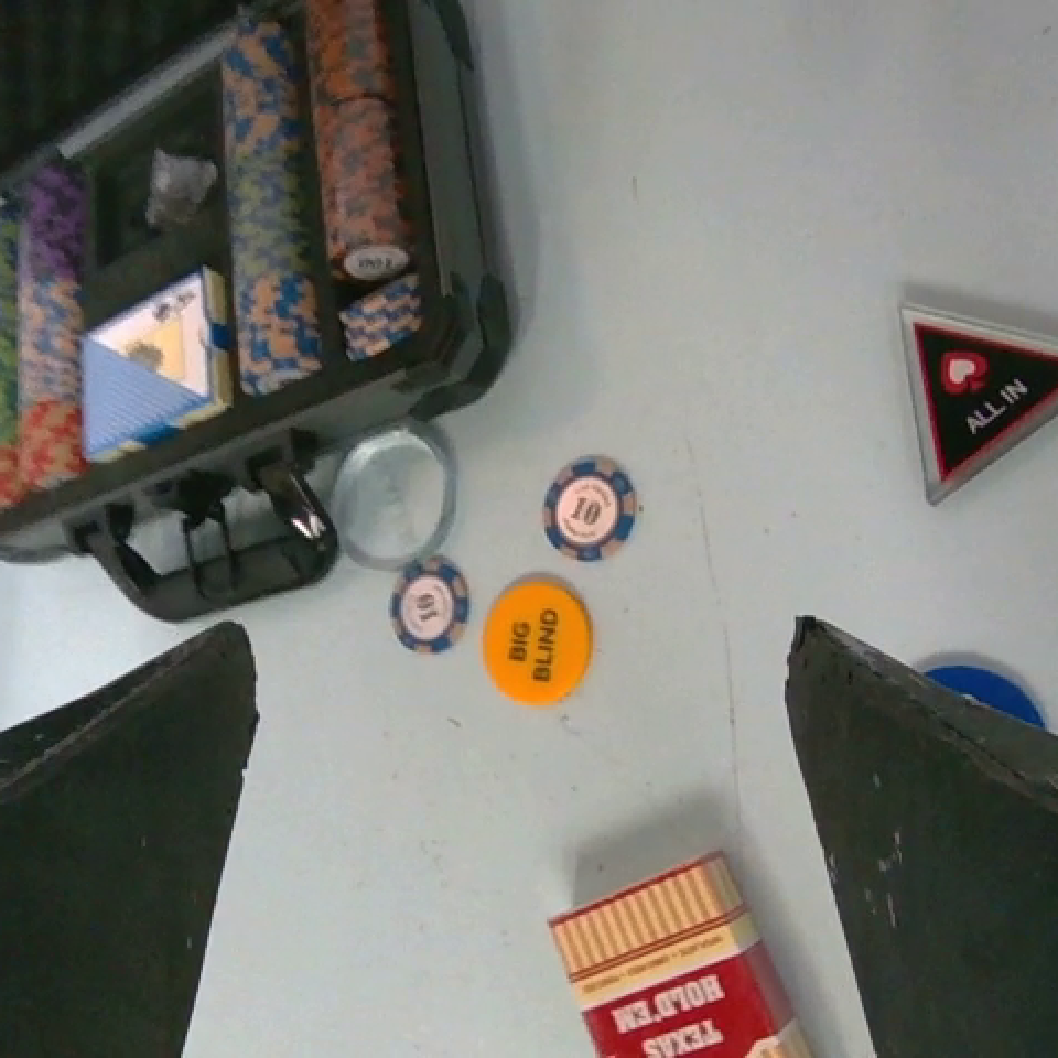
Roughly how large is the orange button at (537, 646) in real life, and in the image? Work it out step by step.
Physical size ≈ 5.0 cm
Endpoints: (537, 580), (537, 706)
Size in pixels = 706 - 580 = 126 px
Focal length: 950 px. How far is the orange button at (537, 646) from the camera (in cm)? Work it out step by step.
Depth = focal length × physical size / size in pixels = 950 × 5.0 / 126 = 37.7 cm
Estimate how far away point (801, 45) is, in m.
0.362
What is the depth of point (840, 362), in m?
0.336
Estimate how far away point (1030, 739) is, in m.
0.095
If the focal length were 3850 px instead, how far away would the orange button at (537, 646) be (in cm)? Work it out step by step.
Depth = focal length × physical size / size in pixels = 3850 × 5.0 / 126 = 152.8 cm
